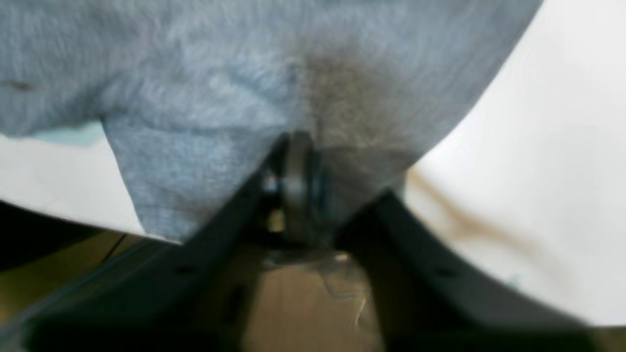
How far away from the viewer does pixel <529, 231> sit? about 14.4 centimeters
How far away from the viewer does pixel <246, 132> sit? about 13.3 centimeters
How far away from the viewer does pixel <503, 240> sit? about 14.8 centimeters
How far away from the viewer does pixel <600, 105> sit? about 12.2 centimeters
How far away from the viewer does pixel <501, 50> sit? about 11.7 centimeters
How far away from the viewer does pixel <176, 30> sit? about 12.8 centimeters
